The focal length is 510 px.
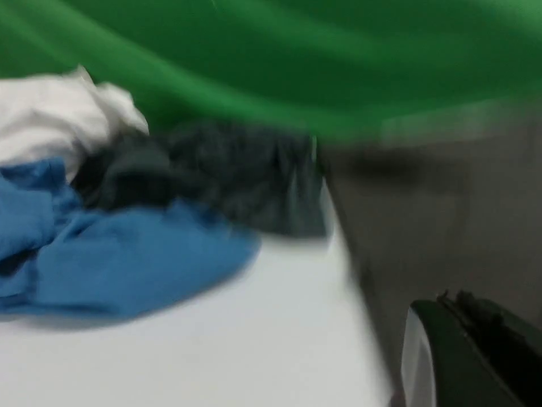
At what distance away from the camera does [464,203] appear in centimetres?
52.3

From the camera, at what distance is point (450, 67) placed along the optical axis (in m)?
0.646

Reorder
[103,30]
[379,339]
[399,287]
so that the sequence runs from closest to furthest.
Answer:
1. [379,339]
2. [399,287]
3. [103,30]

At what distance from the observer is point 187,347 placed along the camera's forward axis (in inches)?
14.24

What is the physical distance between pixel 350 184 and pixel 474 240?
0.502 feet

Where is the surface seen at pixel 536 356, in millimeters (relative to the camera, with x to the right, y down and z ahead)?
(47, 27, 94)

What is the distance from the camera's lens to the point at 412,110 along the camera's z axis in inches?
26.16

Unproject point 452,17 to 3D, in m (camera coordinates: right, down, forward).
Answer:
(0.215, -0.219, 0.620)

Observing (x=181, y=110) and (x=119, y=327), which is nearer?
(x=119, y=327)

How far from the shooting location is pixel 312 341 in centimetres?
36.4

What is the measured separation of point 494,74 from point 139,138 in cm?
44.5

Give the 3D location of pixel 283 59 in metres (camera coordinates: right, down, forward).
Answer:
(0.015, -0.171, 0.612)

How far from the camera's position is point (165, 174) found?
1.599ft

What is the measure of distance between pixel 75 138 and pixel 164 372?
10.70 inches

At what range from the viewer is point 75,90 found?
1.702 feet

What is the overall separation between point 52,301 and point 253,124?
33.4 centimetres

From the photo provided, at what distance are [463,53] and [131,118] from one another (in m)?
0.406

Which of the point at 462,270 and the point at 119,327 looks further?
the point at 462,270

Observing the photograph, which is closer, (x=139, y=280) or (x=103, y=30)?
(x=139, y=280)

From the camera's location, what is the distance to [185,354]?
0.356 meters

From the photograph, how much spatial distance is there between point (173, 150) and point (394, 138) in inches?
11.57

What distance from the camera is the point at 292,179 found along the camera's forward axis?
54.6 centimetres

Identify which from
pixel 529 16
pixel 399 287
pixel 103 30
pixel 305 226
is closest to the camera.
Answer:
pixel 399 287
